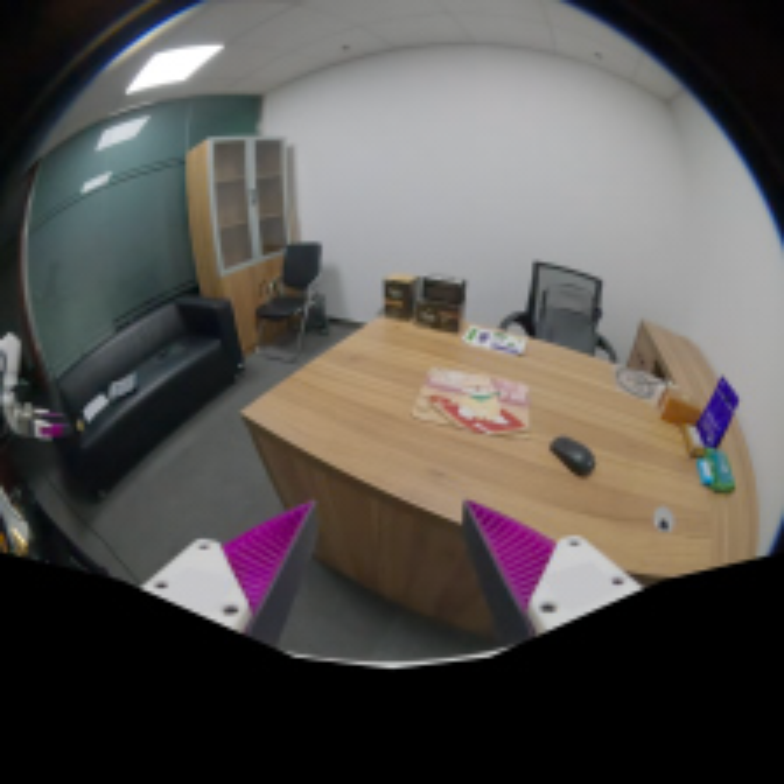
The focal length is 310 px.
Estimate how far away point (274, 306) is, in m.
2.325
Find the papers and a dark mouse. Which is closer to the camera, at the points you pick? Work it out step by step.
Papers: at (470, 397), depth ≈ 70.5 cm
Dark mouse: at (572, 453), depth ≈ 51.4 cm
Comparison: 51.4 < 70.5
Closer: dark mouse
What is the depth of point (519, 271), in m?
1.834
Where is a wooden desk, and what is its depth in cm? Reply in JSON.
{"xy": [386, 439], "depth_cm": 60.6}
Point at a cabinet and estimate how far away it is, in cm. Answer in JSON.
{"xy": [239, 239], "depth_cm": 189.3}
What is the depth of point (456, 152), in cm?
153.6
